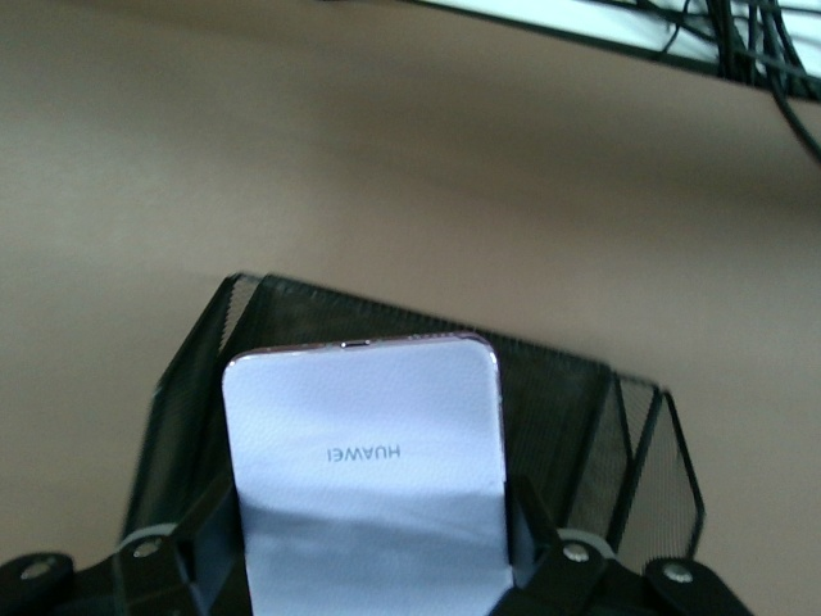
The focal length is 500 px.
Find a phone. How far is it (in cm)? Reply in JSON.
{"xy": [366, 442], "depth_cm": 13.8}
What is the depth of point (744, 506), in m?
0.36
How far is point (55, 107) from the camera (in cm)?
30.5
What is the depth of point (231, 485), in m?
0.14
